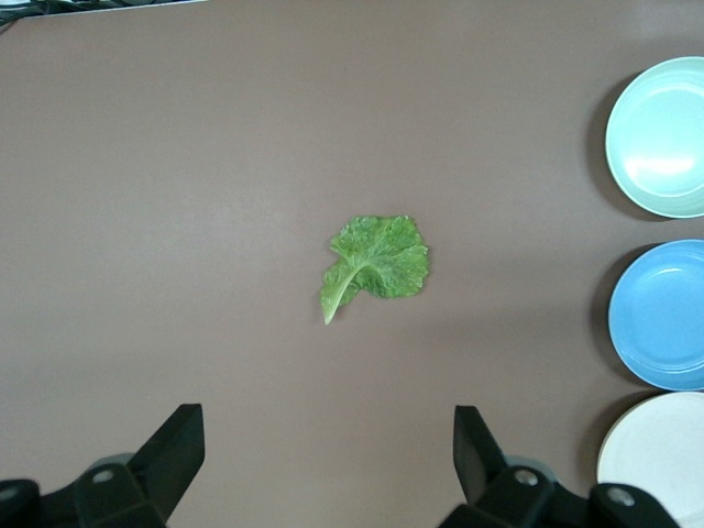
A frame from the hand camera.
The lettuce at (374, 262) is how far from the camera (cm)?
Roughly 56.3 cm from the viewpoint.
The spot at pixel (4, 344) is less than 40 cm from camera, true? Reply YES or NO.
NO
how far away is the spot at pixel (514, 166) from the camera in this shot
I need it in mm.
About 566 mm.
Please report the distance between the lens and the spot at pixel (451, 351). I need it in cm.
The spot at pixel (451, 351) sits about 58.4 cm away.
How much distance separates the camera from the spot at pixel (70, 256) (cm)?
That's 59.3 cm.
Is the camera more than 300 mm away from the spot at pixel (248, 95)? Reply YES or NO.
YES
